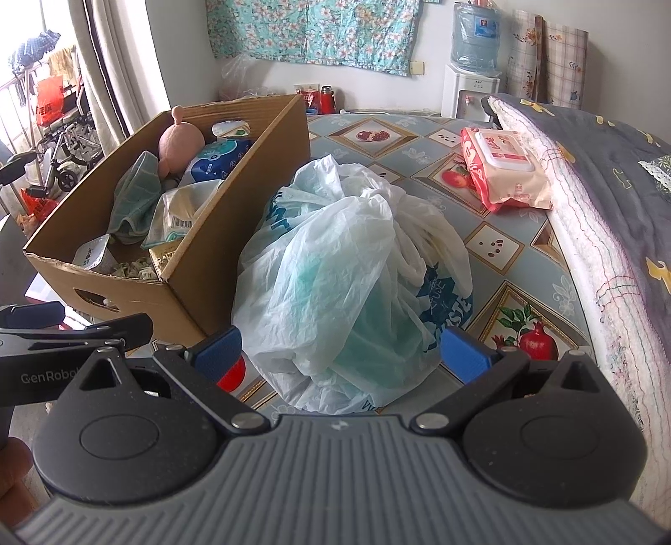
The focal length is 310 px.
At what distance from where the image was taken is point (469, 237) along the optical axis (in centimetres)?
39.0

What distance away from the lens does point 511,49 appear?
1287 millimetres

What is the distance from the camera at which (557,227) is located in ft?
1.238

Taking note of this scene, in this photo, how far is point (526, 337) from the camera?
287 mm

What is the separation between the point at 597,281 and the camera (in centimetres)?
27.5

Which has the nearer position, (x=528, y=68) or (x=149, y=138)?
(x=149, y=138)

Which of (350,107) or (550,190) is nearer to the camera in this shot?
(550,190)

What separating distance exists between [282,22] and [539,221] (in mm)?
1710

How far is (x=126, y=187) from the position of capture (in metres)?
0.414

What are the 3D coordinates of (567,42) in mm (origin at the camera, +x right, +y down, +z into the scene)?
(1482, -1433, 1259)

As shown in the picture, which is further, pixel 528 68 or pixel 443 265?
pixel 528 68

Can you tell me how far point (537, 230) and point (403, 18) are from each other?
1591 mm

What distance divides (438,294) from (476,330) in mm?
73

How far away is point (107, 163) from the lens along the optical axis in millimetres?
397

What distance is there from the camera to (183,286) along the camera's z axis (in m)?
0.227

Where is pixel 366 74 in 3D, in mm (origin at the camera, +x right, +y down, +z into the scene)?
(147, -1108, 1628)

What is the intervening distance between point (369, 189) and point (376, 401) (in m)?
0.186

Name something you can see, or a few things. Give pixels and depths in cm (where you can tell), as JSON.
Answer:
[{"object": "crumpled plastic bag", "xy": [344, 268]}, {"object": "wipes pack", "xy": [503, 168], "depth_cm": 41.7}, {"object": "patterned worktop", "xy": [495, 247], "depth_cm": 37.4}]
